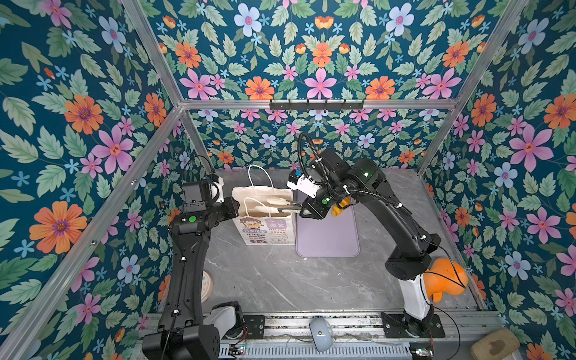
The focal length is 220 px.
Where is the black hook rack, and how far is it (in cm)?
(273, 105), 93.2 cm
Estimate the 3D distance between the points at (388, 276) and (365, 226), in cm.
23.1
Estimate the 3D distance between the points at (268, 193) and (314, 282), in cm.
39.1
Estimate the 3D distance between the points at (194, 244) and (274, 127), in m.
0.730
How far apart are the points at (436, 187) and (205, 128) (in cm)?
120.1
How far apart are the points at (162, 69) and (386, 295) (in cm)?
119.9
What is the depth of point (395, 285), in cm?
85.0
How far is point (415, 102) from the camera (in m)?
0.957
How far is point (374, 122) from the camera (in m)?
1.042
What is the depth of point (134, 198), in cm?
74.1
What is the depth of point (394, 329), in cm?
74.8
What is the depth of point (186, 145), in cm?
104.7
